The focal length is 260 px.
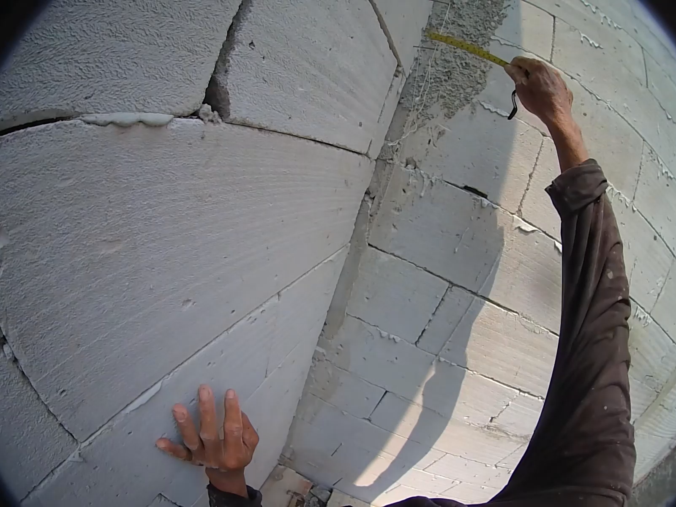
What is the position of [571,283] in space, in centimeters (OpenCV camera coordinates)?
(28.7, 3.0, 22.2)

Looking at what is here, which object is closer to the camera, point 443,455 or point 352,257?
point 352,257

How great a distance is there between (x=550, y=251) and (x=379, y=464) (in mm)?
1084

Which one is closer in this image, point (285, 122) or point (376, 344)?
point (285, 122)

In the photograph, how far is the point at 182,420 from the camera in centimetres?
18.3

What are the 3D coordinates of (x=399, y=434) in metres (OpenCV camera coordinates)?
(0.225, 0.664, 0.768)

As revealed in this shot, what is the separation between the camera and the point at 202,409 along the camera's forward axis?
8.23 inches

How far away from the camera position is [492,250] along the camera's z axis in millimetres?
500

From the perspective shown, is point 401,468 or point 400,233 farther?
point 401,468

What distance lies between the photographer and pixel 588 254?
19.9cm

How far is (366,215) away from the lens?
58.9cm

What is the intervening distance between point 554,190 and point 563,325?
0.175 m

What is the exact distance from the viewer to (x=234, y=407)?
0.248 meters

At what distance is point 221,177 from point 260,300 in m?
0.177

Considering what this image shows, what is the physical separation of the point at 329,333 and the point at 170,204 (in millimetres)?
668

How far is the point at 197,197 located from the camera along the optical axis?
150mm

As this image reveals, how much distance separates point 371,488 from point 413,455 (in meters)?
0.513

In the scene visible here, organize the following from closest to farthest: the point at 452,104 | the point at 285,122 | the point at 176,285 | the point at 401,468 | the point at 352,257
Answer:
the point at 176,285 → the point at 285,122 → the point at 452,104 → the point at 352,257 → the point at 401,468

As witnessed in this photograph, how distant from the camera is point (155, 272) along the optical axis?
0.136 meters

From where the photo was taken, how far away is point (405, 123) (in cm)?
49.6

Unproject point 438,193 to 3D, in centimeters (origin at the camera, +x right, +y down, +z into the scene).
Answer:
(21.1, -13.0, 51.3)

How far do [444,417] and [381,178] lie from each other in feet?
2.472

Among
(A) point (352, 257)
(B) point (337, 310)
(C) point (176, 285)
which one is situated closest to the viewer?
(C) point (176, 285)
